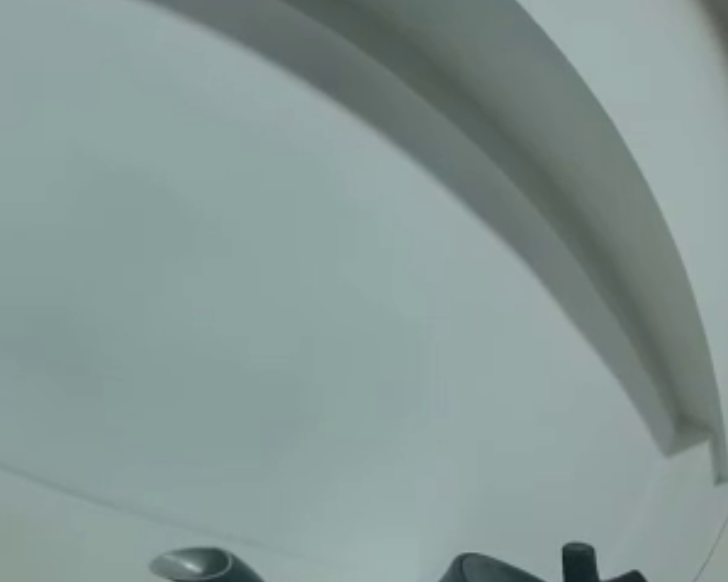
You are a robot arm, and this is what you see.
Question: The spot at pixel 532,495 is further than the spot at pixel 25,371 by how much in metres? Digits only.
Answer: 0.398

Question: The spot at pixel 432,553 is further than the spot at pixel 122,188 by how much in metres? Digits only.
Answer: 0.202

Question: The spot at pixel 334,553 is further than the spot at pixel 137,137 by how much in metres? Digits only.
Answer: 0.097

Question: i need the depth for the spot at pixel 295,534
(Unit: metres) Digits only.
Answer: 0.409

